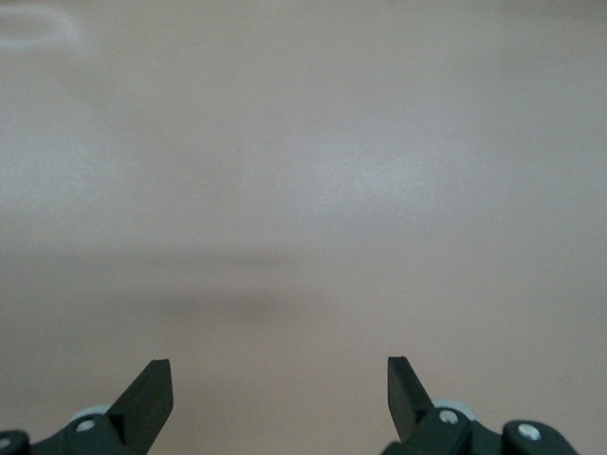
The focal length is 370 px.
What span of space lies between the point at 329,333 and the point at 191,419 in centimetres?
30.1

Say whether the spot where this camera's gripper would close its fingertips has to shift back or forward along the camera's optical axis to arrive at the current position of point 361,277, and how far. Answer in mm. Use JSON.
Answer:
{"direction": "forward", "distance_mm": 483}

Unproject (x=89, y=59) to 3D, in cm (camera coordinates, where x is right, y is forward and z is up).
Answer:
(-37.5, 63.0, 29.5)

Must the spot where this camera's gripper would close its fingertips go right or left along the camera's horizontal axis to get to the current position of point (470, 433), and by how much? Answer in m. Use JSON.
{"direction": "right", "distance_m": 0.057}

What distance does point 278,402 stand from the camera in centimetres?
66.3

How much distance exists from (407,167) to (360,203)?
0.101 m

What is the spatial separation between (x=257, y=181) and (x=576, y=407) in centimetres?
69.9

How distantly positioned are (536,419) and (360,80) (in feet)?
2.238

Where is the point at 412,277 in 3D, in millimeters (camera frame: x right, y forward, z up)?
(187, 645, -85)

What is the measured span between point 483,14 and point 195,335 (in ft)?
2.448

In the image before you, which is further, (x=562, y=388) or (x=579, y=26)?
(x=562, y=388)

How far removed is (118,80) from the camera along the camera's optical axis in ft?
2.072

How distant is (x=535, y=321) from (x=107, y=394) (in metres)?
0.783

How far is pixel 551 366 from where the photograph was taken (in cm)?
65.1

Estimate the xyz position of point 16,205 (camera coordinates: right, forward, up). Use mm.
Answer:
(-514, 647, 42)

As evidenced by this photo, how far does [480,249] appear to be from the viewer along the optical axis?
64.0cm

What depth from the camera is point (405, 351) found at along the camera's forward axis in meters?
0.654

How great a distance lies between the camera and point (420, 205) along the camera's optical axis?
0.637m

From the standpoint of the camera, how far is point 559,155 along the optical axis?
62.7 centimetres

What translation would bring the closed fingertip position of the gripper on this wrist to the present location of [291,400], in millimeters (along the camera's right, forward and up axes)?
(-15, 499, -252)

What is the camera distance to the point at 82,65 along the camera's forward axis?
0.631 metres

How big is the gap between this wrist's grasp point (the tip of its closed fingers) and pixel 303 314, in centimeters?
49.7

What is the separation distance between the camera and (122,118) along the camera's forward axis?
0.636m
